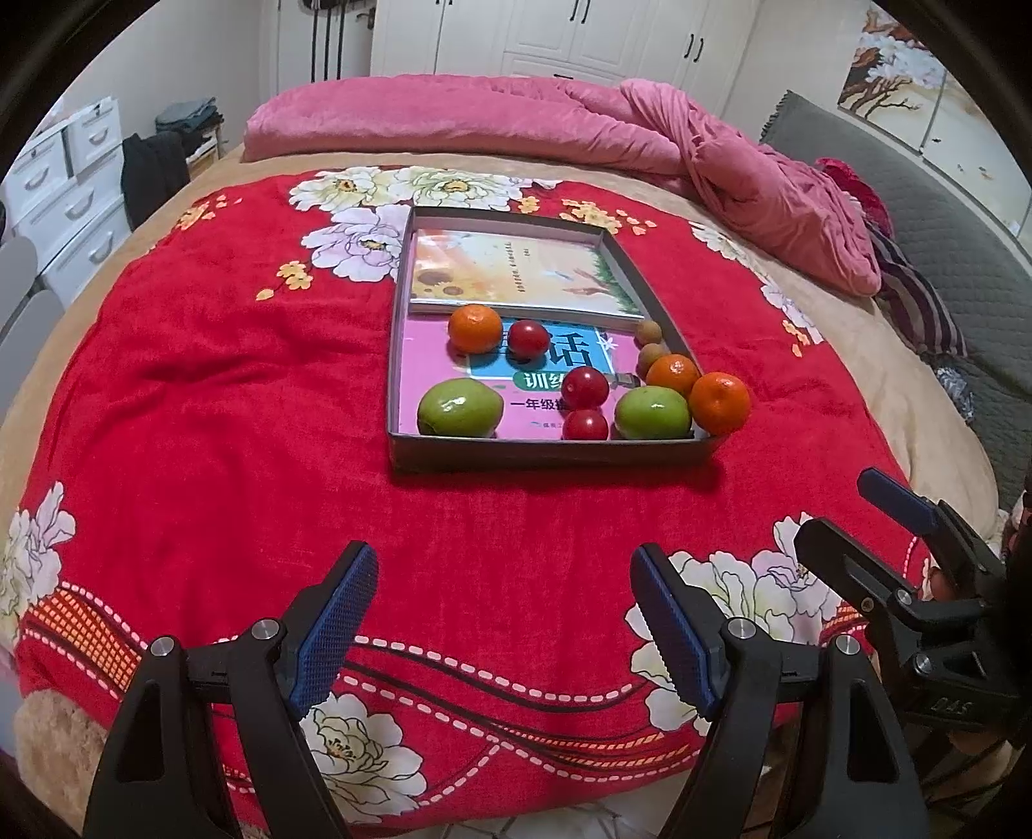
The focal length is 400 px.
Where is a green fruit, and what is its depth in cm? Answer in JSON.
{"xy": [460, 407], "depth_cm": 20.8}
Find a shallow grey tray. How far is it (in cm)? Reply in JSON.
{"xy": [549, 449], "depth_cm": 22.0}
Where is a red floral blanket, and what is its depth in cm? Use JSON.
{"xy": [213, 414], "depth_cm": 21.3}
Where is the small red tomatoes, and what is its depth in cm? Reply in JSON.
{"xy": [584, 386], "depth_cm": 25.3}
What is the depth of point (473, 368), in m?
0.276
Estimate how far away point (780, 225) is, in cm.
54.6
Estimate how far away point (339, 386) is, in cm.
25.0
